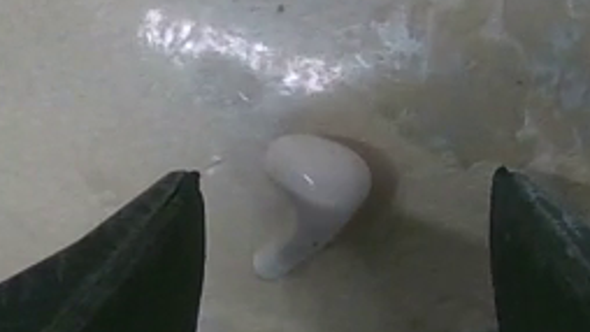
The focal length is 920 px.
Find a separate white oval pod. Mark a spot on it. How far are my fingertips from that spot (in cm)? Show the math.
Where the fingertips would meet: pixel (344, 193), depth ~ 14.9 cm
Separate white oval pod: pixel (321, 175), depth ~ 16.2 cm
Ahead = object depth - fingertip depth = 16.2 - 14.9 = 1.3 cm
Right of the fingertips ~ -0.4 cm
Down from the fingertips ~ -0.2 cm
Distance = sqrt(ahead**2 + right**2 + down**2) = sqrt(1.3**2 + (-0.4)**2 + (-0.2)**2) = 1.4 cm
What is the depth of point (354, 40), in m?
0.158
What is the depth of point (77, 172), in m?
0.181
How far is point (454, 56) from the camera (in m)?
0.152
